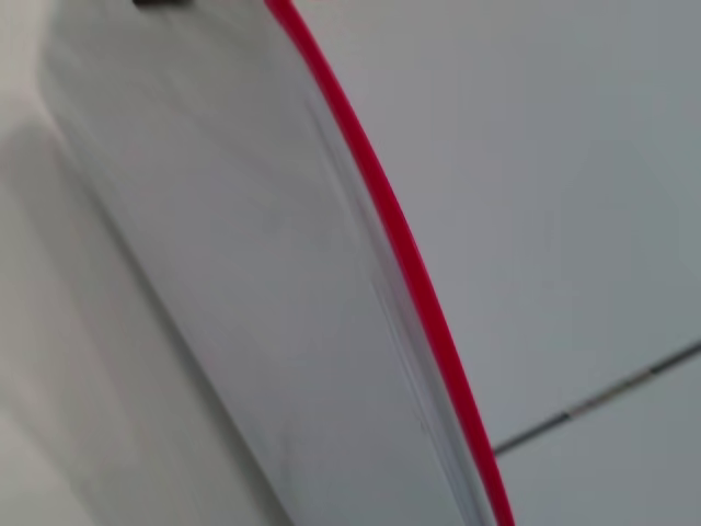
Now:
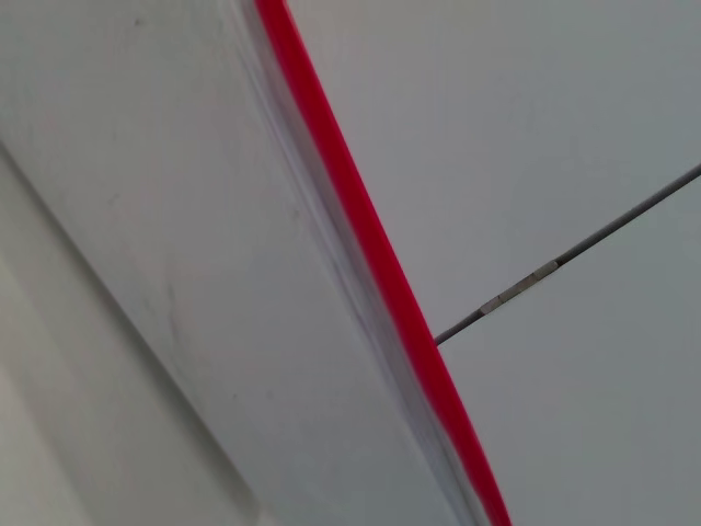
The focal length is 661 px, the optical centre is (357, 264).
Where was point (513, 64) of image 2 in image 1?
[606, 167]
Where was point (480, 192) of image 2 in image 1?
[569, 291]
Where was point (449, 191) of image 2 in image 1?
[536, 288]
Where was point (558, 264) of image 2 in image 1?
[650, 372]
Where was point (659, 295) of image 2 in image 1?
out of view
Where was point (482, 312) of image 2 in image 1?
[568, 414]
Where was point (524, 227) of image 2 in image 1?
[616, 331]
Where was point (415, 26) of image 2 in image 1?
[504, 124]
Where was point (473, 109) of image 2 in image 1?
[563, 208]
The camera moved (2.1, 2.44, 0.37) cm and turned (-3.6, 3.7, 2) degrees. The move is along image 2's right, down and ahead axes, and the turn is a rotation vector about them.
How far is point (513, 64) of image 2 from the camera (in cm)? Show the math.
Match in image 1: (606, 167)
Lens distortion: small
With the camera's turn undone = (606, 167) rotated by (3.6, -3.7, -2) degrees = (557, 119)
Parallax in y = 119 − 64 = 55 px
Pixels from centre = 119 − 264 = -145 px
Depth = (focal length × move down − pixels from centre × move ahead) ÷ parallax = (661 × 2.44 − (-145) × 0.37) ÷ 55 = (1612.84 − (-53.65)) ÷ 55 = 1666.49 ÷ 55 = 30.3 cm
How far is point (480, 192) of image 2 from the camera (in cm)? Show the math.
Match in image 1: (569, 291)
Lens distortion: small
With the camera's turn undone = (569, 291) rotated by (3.6, -3.7, -2) degrees = (523, 243)
Parallax in y = 243 − 192 = 51 px
Pixels from centre = 243 − 264 = -21 px
Depth = (focal length × move down − pixels from centre × move ahead) ÷ parallax = (661 × 2.44 − (-21) × 0.37) ÷ 51 = (1612.84 − (-7.77)) ÷ 51 = 1620.61 ÷ 51 = 31.8 cm
